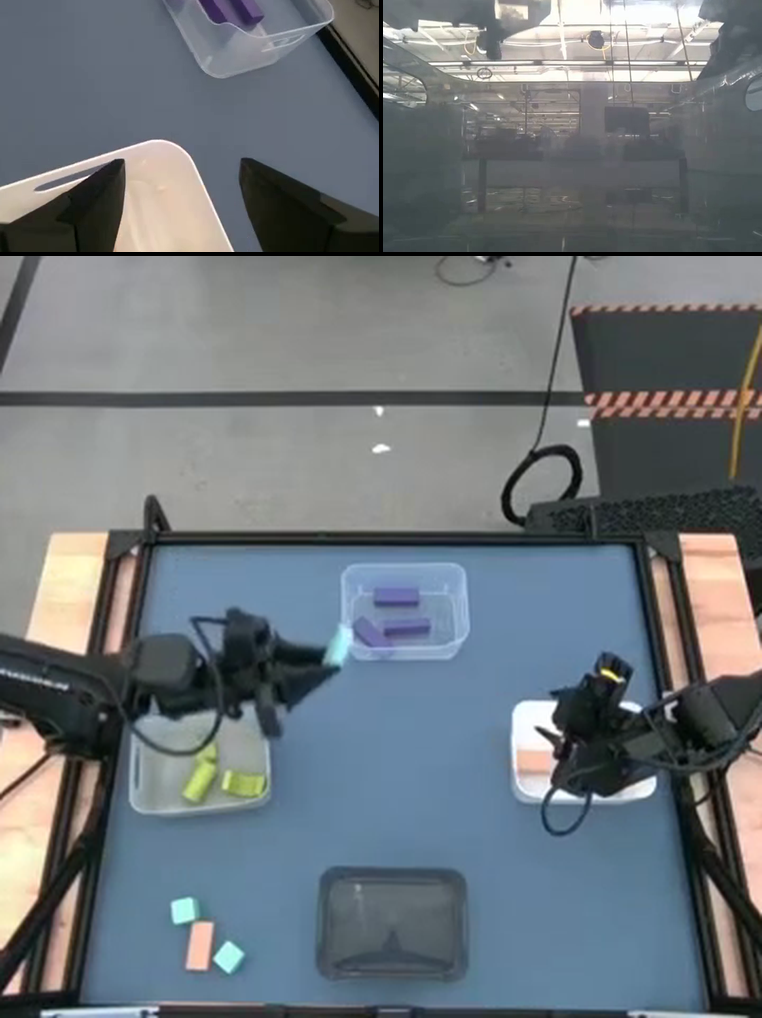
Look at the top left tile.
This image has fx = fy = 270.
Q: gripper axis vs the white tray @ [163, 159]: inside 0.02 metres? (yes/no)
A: No.
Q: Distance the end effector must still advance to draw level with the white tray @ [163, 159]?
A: 0.073 metres.
